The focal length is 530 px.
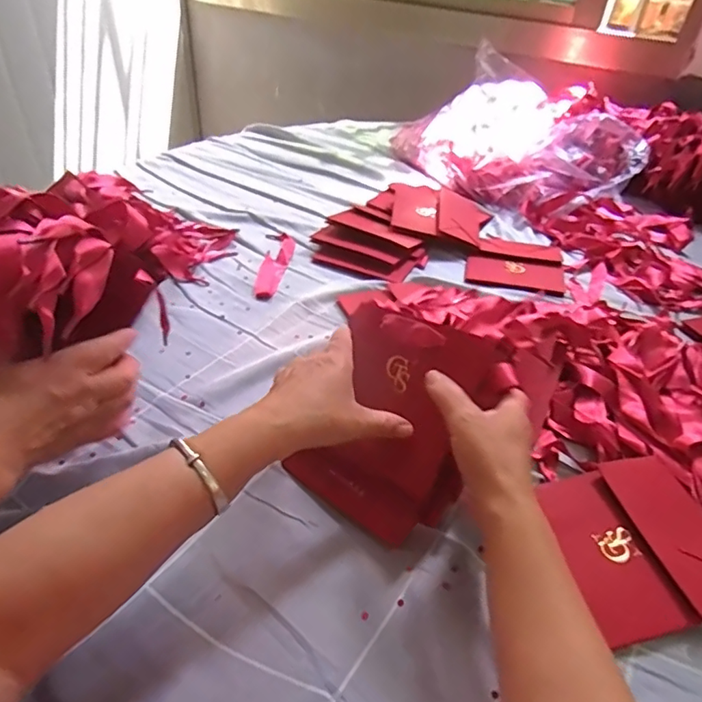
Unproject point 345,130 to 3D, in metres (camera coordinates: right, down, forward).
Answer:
(-0.014, -0.534, 1.319)

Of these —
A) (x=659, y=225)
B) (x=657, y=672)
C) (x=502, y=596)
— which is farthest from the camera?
(x=659, y=225)

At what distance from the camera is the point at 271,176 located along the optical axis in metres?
1.063

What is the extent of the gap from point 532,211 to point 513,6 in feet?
2.206

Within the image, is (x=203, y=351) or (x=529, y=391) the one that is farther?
(x=203, y=351)

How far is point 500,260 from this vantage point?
0.829 metres

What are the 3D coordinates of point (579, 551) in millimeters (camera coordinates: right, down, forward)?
(189, 167, 440)

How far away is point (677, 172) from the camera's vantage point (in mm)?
1001

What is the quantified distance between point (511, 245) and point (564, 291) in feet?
0.444

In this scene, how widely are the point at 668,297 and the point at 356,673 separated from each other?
2.259ft

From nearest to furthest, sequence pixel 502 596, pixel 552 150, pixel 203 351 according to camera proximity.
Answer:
pixel 502 596 < pixel 203 351 < pixel 552 150

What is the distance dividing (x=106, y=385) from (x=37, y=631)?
7.58 inches

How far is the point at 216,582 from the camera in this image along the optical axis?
1.320ft

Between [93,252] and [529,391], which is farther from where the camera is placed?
[529,391]

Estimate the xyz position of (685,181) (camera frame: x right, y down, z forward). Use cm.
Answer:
(60.8, -30.8, 99.5)

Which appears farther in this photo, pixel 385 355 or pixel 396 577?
pixel 385 355

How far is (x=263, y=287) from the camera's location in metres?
0.731

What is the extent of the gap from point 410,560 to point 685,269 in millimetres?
716

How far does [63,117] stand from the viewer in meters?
1.671

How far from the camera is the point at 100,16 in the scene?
1635 millimetres

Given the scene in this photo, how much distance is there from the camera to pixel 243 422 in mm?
362

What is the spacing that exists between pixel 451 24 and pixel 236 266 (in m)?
1.108

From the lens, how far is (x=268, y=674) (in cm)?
35.9
